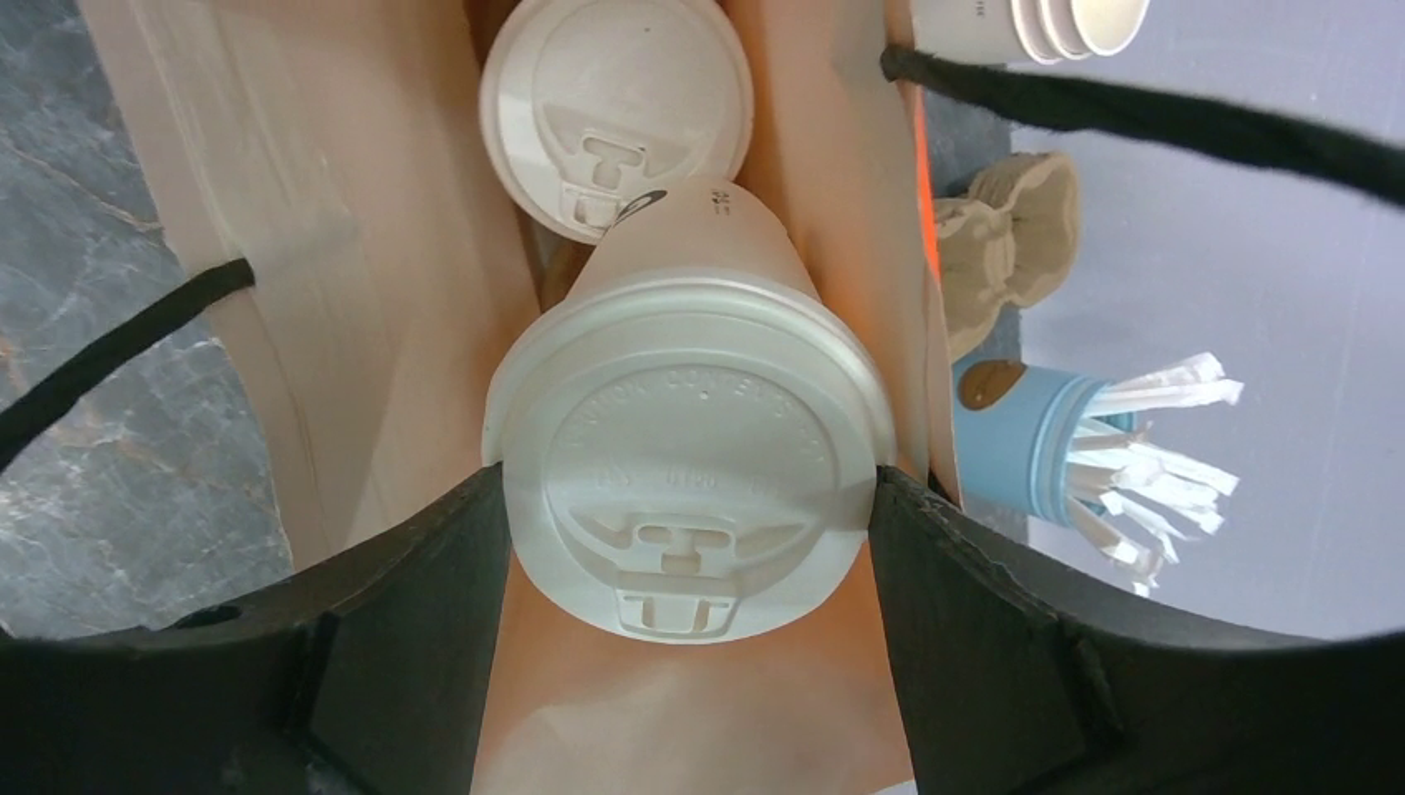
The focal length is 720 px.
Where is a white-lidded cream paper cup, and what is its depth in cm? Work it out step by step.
Pixel: (617, 103)
Endpoints: (481, 121), (751, 121)
Size in pixels = 751 − 481 = 270 px
Actual size ≈ 8.5 cm
Depth = focal length × actual size / size in pixels = 720 × 8.5 / 270 = 22.7 cm
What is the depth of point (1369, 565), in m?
0.568
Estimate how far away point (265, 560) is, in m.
0.320
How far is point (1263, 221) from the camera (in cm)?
52.3
